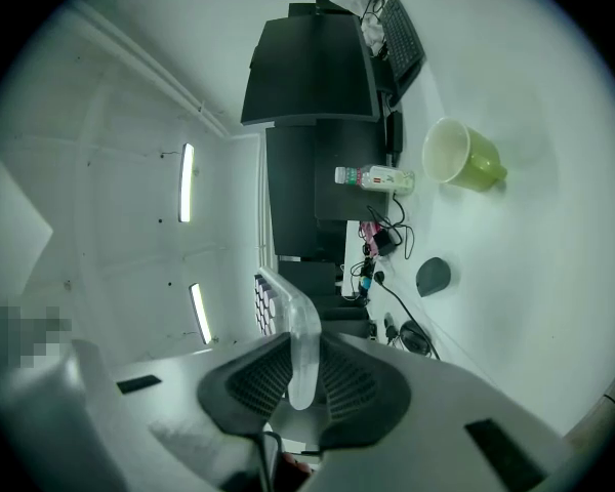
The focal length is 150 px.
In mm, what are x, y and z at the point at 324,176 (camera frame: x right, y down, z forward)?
(51, -213, 455)

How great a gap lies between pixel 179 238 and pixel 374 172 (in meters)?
3.024

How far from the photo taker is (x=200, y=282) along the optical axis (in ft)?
8.857

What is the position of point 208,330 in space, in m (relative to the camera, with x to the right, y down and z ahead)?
(-1.723, 1.431, 2.193)

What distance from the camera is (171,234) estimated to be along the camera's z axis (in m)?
2.102

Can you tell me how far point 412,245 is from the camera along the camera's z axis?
34.5 centimetres

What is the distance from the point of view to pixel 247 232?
10.000ft

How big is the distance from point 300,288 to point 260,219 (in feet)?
7.951

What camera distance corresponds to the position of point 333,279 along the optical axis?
816 mm

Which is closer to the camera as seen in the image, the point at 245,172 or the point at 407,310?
the point at 407,310

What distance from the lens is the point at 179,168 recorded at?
2115mm

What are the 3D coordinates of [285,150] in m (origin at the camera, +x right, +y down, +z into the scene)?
(-0.090, -0.390, 0.578)

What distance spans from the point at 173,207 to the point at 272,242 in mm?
1932

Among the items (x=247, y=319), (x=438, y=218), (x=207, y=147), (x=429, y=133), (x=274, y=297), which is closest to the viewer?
(x=274, y=297)

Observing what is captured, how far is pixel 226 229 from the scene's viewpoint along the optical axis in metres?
3.059

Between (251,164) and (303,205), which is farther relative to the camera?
(251,164)

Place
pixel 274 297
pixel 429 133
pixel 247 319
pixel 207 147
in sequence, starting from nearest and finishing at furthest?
pixel 274 297
pixel 429 133
pixel 207 147
pixel 247 319

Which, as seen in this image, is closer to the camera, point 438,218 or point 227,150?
point 438,218

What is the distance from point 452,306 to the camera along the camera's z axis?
0.203 m

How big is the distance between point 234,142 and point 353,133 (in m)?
3.328

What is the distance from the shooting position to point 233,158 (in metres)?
2.780

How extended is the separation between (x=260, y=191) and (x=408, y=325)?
10.014ft

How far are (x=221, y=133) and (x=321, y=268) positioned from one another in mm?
3281
